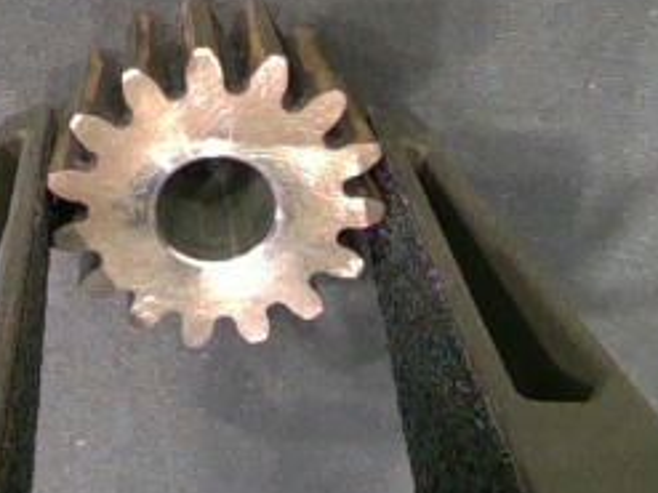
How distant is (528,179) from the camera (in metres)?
0.146

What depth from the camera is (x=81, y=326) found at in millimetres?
144

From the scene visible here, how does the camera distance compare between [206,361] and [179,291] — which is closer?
[179,291]

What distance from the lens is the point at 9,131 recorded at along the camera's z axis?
114 mm

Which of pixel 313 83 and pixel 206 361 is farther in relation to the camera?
pixel 206 361

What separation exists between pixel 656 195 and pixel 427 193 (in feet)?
0.178

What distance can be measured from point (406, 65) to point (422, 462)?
0.058 meters

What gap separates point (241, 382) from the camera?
0.513 ft

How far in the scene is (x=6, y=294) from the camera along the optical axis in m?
0.084

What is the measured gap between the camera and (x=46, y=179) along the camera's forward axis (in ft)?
0.339

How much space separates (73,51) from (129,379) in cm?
6.1

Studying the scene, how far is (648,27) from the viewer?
0.448 feet

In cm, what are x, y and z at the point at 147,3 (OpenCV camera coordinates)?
(-2.5, -3.4, 11.8)

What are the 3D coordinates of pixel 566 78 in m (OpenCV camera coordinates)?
(0.034, -0.025, 0.138)

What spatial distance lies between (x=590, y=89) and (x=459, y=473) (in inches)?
2.85

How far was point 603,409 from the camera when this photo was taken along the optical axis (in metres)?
0.084

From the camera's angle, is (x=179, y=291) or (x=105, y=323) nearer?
(x=179, y=291)

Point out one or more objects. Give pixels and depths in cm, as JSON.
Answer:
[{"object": "smaller gear", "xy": [211, 198], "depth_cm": 11.7}]
